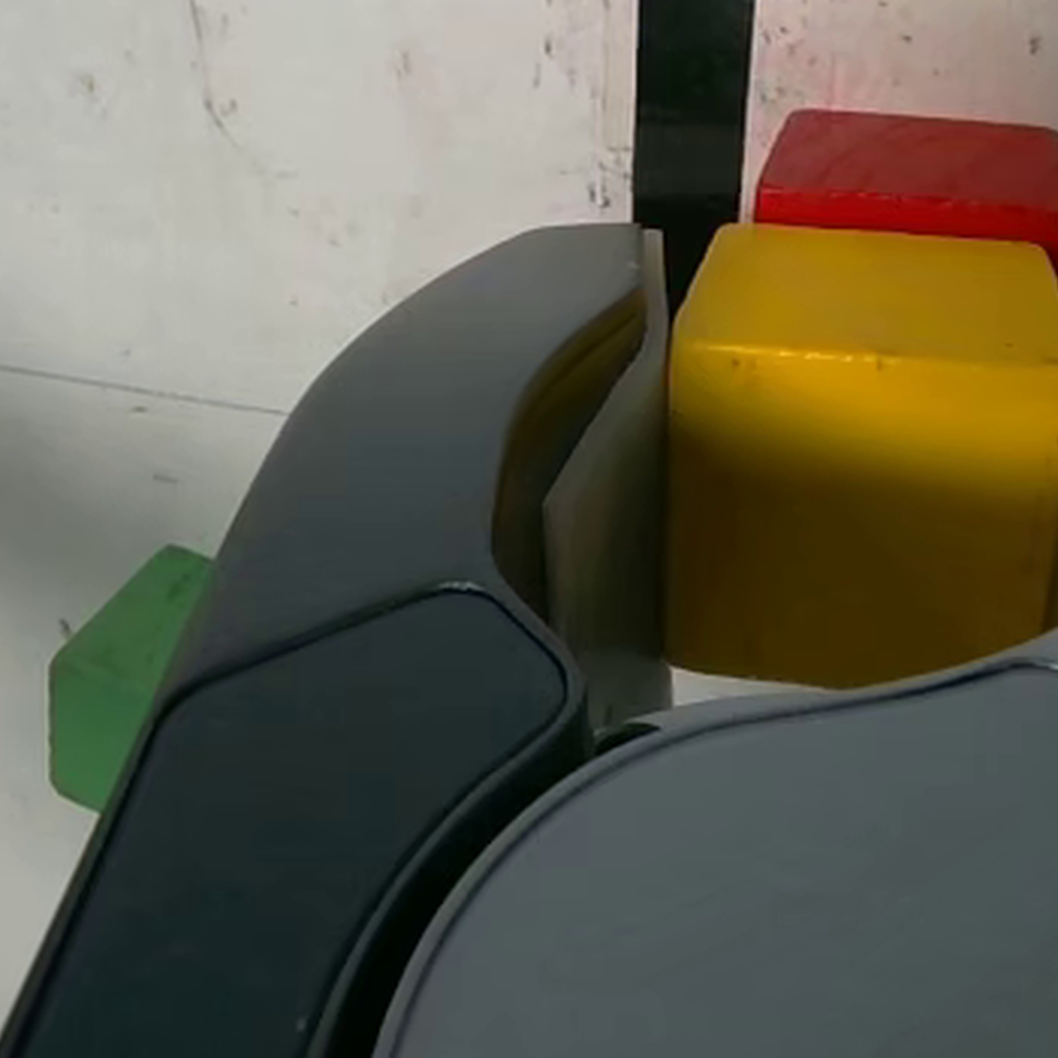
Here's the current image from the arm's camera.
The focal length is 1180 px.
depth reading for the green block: 232 millimeters.
